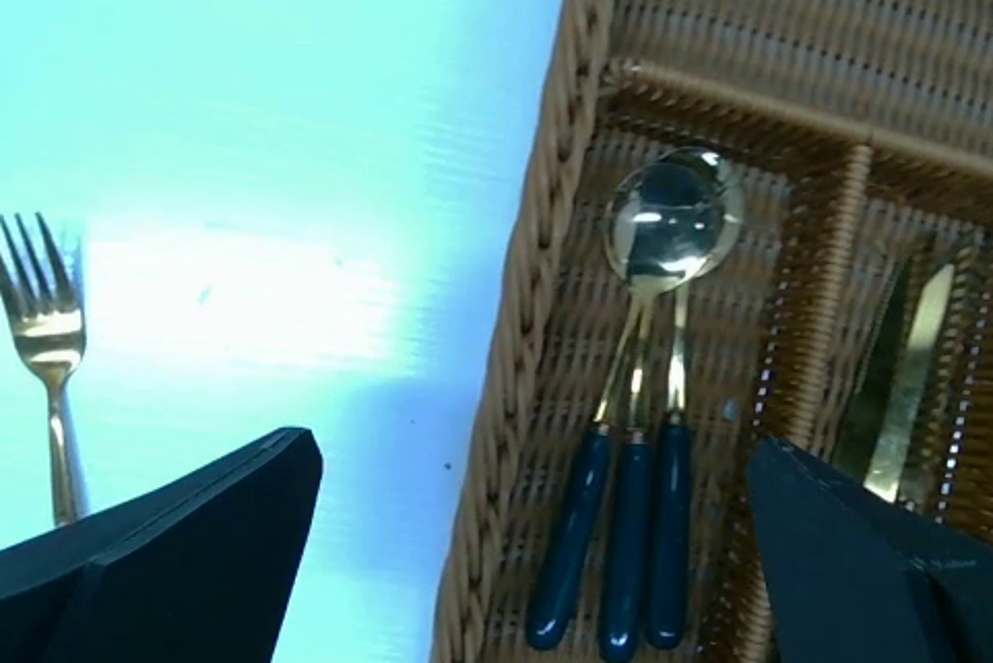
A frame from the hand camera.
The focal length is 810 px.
Input: Moving forward 20cm along where it's aimed, does the hand stay short of the fork? True or false?
Output: False
Input: The fork sits on which side of the fingers, left or right? Answer in a sentence.
Output: With the gripper as reference, the fork sits to the left.
